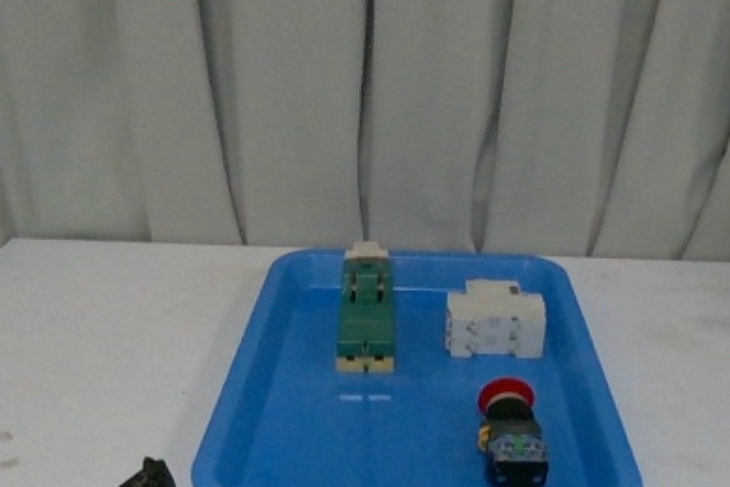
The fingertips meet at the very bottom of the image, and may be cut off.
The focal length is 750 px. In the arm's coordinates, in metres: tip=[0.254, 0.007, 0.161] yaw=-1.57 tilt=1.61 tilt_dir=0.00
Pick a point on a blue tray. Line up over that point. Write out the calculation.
Blue tray: at (291, 420)
Going straight down, the gripper lands: below the image
Offset right in the image ≈ -0.077 m
Offset up in the image ≈ 0.348 m
Image right, in the arm's axes = (cos(yaw), sin(yaw)) = (cos(-1.57), sin(-1.57)) = (0.001, -1.000)
Image up, in the arm's axes = (-sin(yaw), cos(yaw)) = (1.000, 0.001)
Move = offset right * image right + offset up * image up = -0.077 * (0.001, -1.000) + 0.348 * (1.000, 0.001) = (0.348, 0.077) m
New position = tip + move = (0.254, 0.007) + (0.348, 0.077) = (0.602, 0.084) m
Length of the move = sqrt(0.348^2 + 0.077^2) = 0.356 m
Lined up to begin with (within 0.02 m)? 0.356 >= 0.02, so no
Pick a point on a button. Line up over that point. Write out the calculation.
Button: at (513, 442)
Going straight down, the gripper lands: below the image
Offset right in the image ≈ 0.067 m
Offset up in the image ≈ 0.288 m
Image right, in the arm's axes = (cos(yaw), sin(yaw)) = (cos(-1.57), sin(-1.57)) = (0.001, -1.000)
Image up, in the arm's axes = (-sin(yaw), cos(yaw)) = (1.000, 0.001)
Move = offset right * image right + offset up * image up = 0.067 * (0.001, -1.000) + 0.288 * (1.000, 0.001) = (0.288, -0.067) m
New position = tip + move = (0.254, 0.007) + (0.288, -0.067) = (0.542, -0.060) m
Length of the move = sqrt(0.288^2 + (-0.067)^2) = 0.296 m
Lined up to begin with (within 0.02 m)? 0.296 >= 0.02, so no
